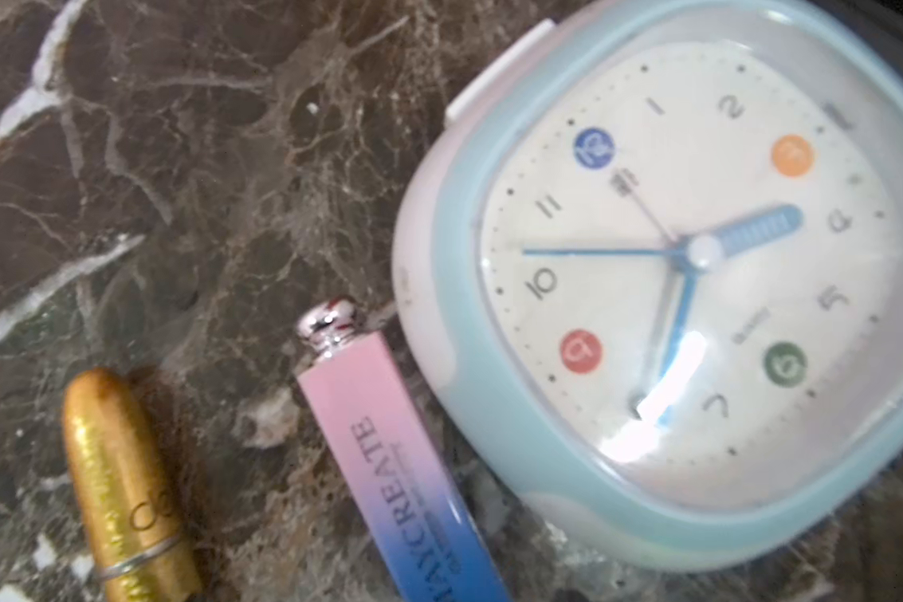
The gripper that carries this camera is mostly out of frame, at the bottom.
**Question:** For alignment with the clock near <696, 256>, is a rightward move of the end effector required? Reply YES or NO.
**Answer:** YES

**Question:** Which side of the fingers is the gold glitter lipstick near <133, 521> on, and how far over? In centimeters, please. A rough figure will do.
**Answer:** From here, 6 centimeters left.

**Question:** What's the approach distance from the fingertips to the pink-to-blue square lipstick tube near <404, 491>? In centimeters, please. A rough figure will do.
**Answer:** 2 centimeters along the approach axis.

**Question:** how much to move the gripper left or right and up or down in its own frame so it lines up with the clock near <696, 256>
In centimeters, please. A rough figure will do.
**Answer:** Move 6 centimeters right and 5 centimeters up.

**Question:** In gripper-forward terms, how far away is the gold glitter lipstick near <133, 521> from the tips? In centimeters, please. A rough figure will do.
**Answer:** 2 centimeters ahead.

